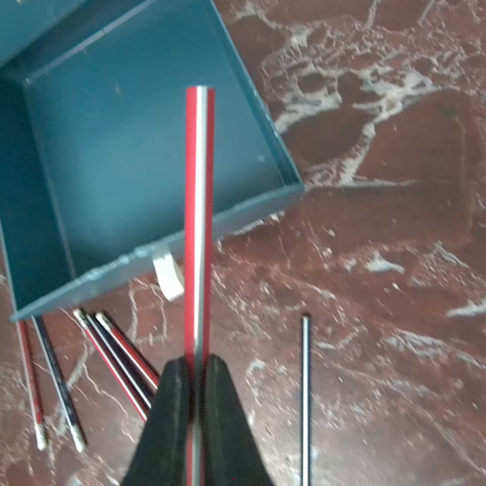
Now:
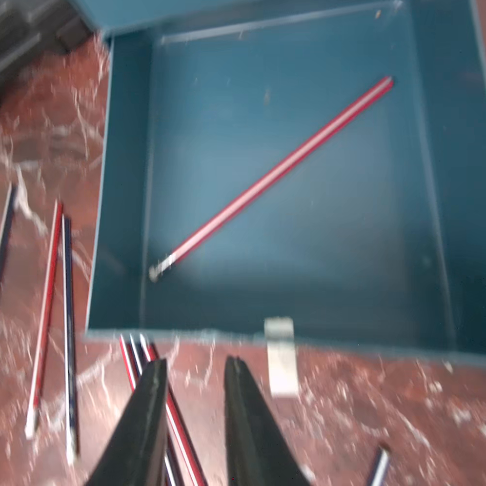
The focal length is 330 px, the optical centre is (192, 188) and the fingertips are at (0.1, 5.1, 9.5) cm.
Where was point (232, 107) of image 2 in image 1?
[102, 108]
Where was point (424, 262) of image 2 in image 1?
[259, 159]
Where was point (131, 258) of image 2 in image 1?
[51, 255]
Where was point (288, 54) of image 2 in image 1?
[124, 49]
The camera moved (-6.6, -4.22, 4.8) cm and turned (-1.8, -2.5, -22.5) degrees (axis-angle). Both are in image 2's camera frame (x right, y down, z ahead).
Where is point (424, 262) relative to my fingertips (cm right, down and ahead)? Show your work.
Match in image 1: (259, 159)
Lens distortion: small
With the camera's turn undone = (259, 159) rotated by (1.8, 2.5, 22.5) degrees = (282, 179)
Parallax in x = 282 - 424 = -142 px
Pixels from centre = 282 - 192 = 90 px
Depth = (focal length * move right - pixels from centre * move ahead) / parallax = (330 * (-6.6) - 90 * 4.8) / (-142) = (-2178 - 432) / (-142) = -2610 / (-142) = 18.4 cm
Right of the camera: about 13.0 cm
Down from the camera: about 3.8 cm
Offset = (right, down, depth) - fingertips = (13.0, 3.8, 18.4) - (0.1, 5.1, 9.5) = (12.9, -1.3, 8.9) cm
Is that point where the fingertips would close? no
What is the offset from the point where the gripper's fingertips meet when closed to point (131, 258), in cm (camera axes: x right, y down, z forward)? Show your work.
Match in image 1: (51, 255)
Lens distortion: small
With the camera's turn undone = (51, 255) rotated by (1.8, 2.5, 22.5) degrees = (55, 189)
Parallax in x = 55 - 131 = -76 px
Pixels from centre = 55 - 192 = -137 px
Depth = (focal length * move right - pixels from centre * move ahead) / parallax = (330 * (-6.6) - (-137) * 4.8) / (-76) = (-2178 - (-657.6)) / (-76) = -1520.4 / (-76) = 20.0 cm
Right of the camera: about -3.7 cm
Down from the camera: about 3.9 cm
Offset = (right, down, depth) - fingertips = (-3.7, 3.9, 20.0) - (0.1, 5.1, 9.5) = (-3.8, -1.2, 10.5) cm
Is that point where the fingertips would close? no
